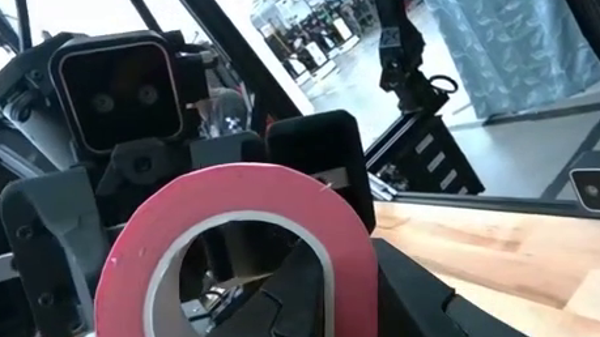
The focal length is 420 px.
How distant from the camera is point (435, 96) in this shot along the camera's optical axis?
2.667 feet

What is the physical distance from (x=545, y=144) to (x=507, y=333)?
8.715ft

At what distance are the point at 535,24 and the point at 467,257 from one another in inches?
99.69

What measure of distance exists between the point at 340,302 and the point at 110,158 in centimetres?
13.7

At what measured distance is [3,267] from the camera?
0.526ft

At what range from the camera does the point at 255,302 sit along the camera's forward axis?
7.1 cm

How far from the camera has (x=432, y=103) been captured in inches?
31.72

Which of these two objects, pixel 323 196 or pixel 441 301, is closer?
pixel 441 301

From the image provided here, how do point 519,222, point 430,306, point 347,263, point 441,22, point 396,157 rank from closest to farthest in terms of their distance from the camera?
point 430,306 → point 347,263 → point 519,222 → point 396,157 → point 441,22

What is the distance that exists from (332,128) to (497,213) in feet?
1.072

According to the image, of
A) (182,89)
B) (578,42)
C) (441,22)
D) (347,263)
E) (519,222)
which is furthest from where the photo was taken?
(441,22)

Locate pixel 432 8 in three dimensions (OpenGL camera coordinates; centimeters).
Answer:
(86.7, 104.6, -280.9)

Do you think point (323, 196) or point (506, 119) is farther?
point (506, 119)

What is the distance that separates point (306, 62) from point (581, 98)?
8.644ft

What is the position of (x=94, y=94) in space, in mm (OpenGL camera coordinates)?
(-87, 31, -183)

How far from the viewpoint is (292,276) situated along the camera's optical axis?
0.268 feet

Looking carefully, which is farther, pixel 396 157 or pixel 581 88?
pixel 581 88

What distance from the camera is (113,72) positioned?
0.183 metres

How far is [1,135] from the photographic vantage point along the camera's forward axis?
1.245ft

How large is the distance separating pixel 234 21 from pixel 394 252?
2.021ft

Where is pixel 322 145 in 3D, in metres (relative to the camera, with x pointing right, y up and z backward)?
(0.010, 0.010, -0.198)

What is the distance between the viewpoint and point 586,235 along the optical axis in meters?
0.346

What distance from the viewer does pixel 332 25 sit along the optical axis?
14.688ft
